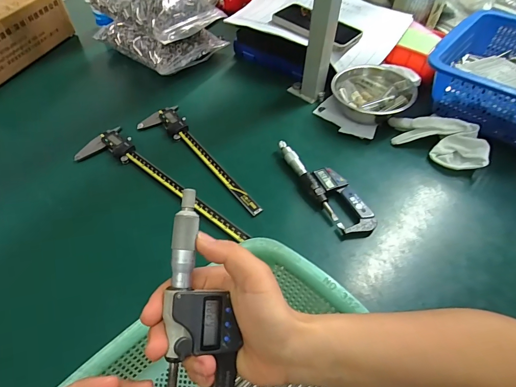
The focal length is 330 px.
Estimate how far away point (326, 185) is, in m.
0.45
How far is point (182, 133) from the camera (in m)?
0.50
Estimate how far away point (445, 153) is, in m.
0.46
